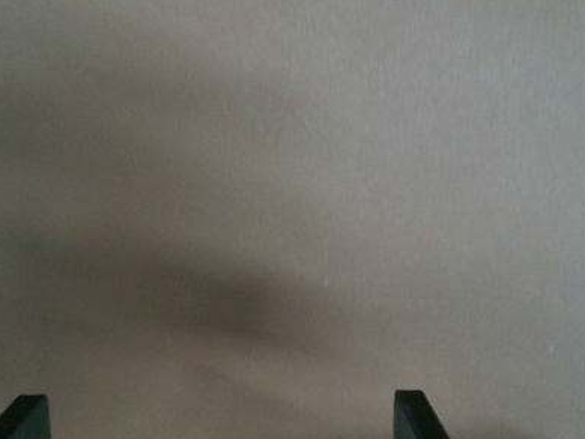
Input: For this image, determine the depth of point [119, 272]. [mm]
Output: Approx. 202 millimeters.
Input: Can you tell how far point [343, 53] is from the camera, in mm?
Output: Approx. 191 millimeters.
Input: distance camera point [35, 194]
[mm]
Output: Approx. 193 millimeters.
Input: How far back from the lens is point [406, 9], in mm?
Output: Approx. 189 millimeters.
